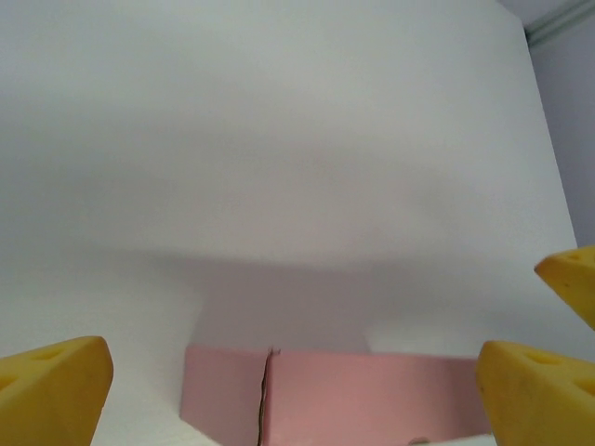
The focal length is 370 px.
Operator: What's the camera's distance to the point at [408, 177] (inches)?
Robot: 14.8 inches
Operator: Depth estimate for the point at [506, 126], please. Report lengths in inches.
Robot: 21.0 inches
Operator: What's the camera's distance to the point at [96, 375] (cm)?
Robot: 8.7 centimetres
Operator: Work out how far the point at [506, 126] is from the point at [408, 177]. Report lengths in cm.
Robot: 26.8 centimetres
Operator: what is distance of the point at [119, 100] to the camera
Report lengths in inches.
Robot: 9.1 inches
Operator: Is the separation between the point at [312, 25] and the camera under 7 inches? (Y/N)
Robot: N
